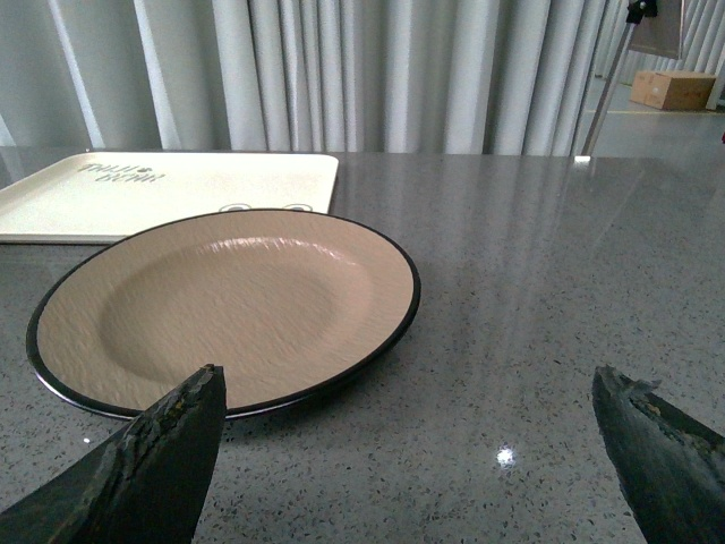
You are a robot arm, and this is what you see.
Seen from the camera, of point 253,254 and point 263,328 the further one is point 253,254.
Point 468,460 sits 22.3 cm from the camera.
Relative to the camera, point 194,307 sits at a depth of 30.0 cm.
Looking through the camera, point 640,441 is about 8.3 cm away.
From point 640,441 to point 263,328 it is 23.7 cm.
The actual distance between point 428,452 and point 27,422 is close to 21.5 cm.
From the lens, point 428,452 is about 22.7 cm away.
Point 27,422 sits 24.1 cm from the camera.
